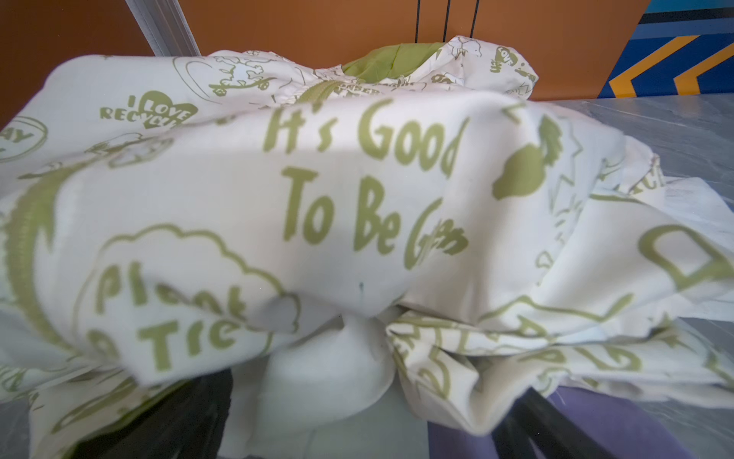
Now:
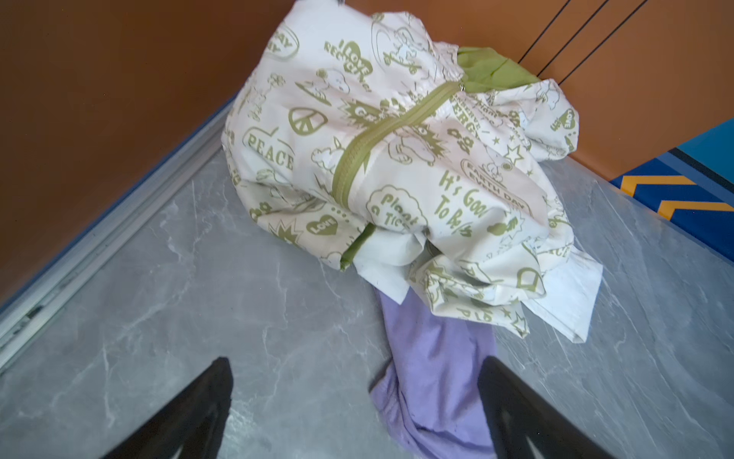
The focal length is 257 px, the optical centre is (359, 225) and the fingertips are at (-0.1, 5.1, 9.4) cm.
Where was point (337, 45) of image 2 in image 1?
[125, 105]
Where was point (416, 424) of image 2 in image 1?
out of view
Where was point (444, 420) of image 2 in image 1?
out of view
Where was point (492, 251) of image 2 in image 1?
[545, 243]
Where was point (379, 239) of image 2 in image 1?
[297, 366]
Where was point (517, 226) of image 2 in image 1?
[566, 142]
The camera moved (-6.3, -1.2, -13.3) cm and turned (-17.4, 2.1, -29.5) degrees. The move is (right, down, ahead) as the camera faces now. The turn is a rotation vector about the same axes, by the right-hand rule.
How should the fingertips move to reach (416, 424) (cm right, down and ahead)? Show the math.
In image 1: out of view, so can't triangulate
Depth by eye ~ 23.4 cm
Right of the camera ~ 5.2 cm
Down from the camera ~ 16.9 cm
Offset = (right, down, depth) - fingertips = (5.2, 16.9, 23.4) - (-0.1, 5.1, 9.4) = (5.3, 11.8, 14.0) cm
Between the fingers? no
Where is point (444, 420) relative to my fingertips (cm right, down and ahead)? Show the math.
In image 1: out of view, so can't triangulate
Depth by eye ~ 23.5 cm
Right of the camera ~ 7.8 cm
Down from the camera ~ 16.7 cm
Offset = (right, down, depth) - fingertips = (7.8, 16.7, 23.5) - (-0.1, 5.1, 9.4) = (7.9, 11.6, 14.1) cm
Between the fingers? no
